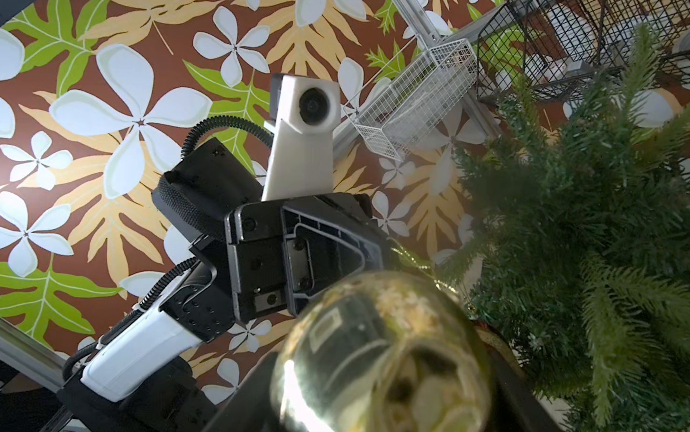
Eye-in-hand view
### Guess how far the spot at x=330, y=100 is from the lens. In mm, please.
201 millimeters

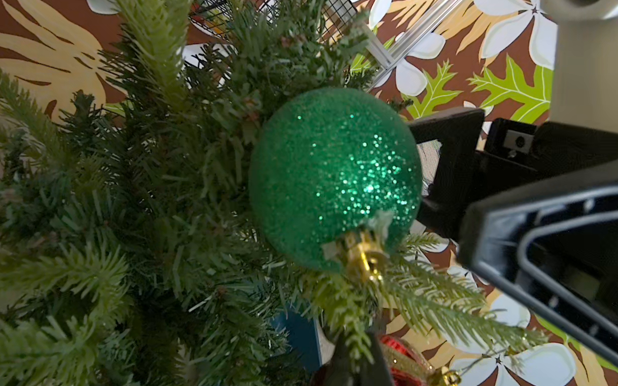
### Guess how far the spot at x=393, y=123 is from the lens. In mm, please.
103 millimeters

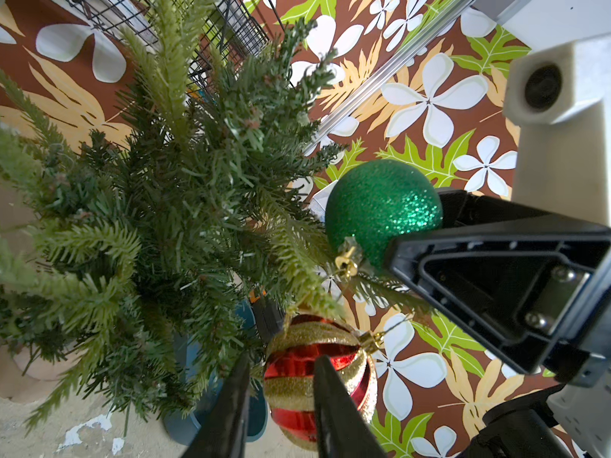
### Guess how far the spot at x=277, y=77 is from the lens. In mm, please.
139 millimeters

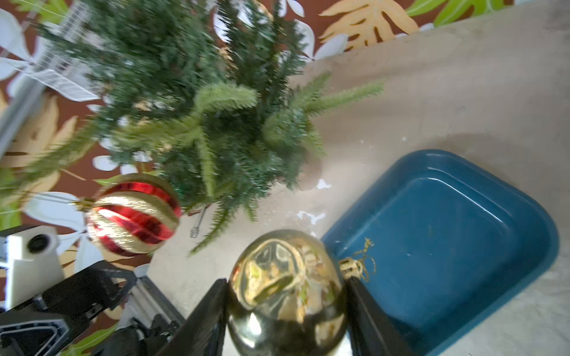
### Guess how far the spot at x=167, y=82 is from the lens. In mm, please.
202 millimeters

